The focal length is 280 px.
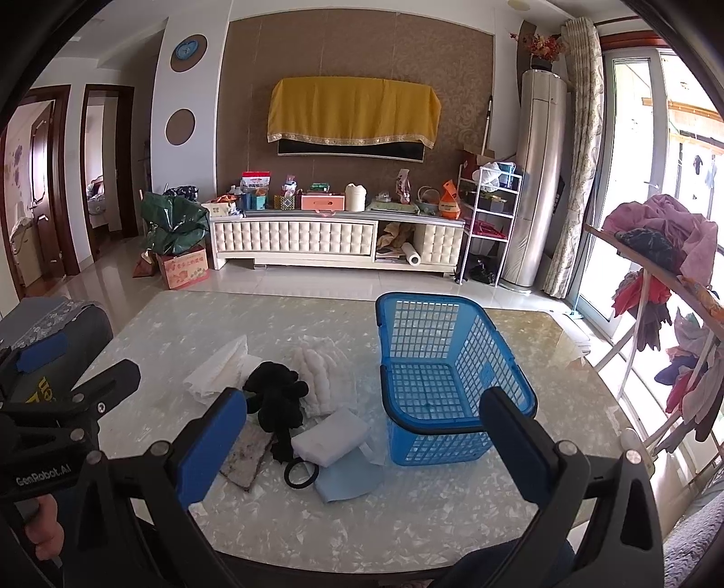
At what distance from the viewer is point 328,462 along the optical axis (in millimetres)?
290

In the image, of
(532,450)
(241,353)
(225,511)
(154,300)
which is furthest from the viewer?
(154,300)

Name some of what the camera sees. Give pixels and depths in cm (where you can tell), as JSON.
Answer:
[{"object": "folded cloth", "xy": [217, 375], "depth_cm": 34.2}, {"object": "plush toy", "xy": [276, 402], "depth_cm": 29.8}, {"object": "hair ring", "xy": [301, 472]}, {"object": "basket", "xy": [452, 375], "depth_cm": 44.6}, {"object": "sponge block", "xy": [330, 436], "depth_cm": 31.4}, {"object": "table", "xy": [407, 520], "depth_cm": 24.4}]

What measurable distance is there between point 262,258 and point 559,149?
2.04 m

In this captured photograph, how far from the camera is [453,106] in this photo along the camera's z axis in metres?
1.42

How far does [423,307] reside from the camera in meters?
0.43

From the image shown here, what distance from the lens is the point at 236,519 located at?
0.719 feet

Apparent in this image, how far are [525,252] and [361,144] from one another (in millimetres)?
1282

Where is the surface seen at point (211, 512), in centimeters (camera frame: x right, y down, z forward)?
(-17.7, 23.5, 21.7)

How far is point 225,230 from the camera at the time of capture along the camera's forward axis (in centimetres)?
149.1

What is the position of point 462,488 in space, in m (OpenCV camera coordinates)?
(0.121, 0.225, 0.278)

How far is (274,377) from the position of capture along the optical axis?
1.102ft

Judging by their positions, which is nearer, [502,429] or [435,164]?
[502,429]

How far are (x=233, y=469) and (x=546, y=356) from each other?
2.028 feet

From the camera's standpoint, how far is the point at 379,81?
4.252ft

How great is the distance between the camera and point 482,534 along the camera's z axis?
8.67 inches

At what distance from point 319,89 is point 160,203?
1.19 metres

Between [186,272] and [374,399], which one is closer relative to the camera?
[374,399]
